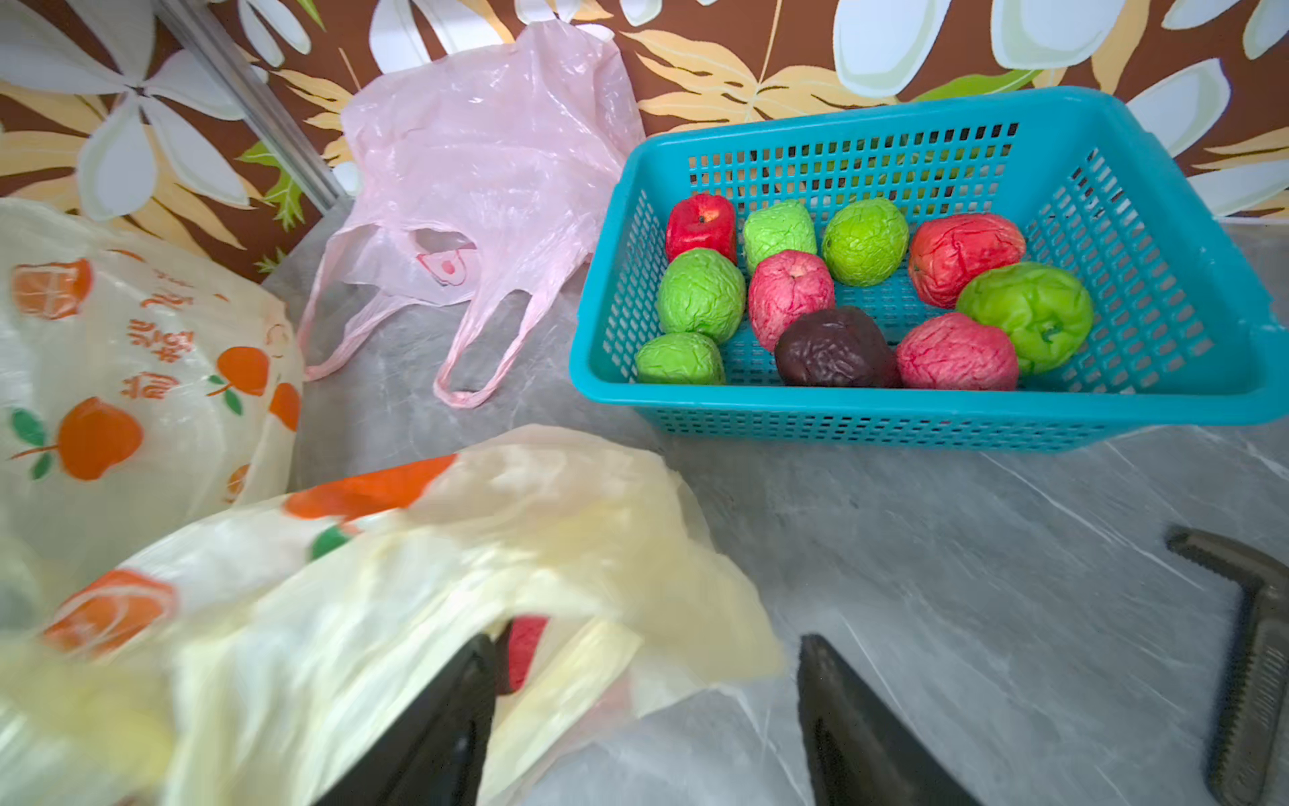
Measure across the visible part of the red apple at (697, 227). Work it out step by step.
Physical size ≈ 5.8 cm
Edge pixels: (667, 227), (735, 229)
Apparent size = sqrt((735 - 667)^2 + (229 - 227)^2) = 68 px
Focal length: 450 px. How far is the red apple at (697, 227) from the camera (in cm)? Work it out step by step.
Distance = focal length * physical size / apparent size = 450 * 5.8 / 68 = 38.4 cm
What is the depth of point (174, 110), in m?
0.555
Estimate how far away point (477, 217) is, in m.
0.430
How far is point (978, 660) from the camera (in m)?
0.253
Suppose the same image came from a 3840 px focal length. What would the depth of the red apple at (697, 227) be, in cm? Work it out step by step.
Distance = focal length * physical size / apparent size = 3840 * 5.8 / 68 = 327.5 cm
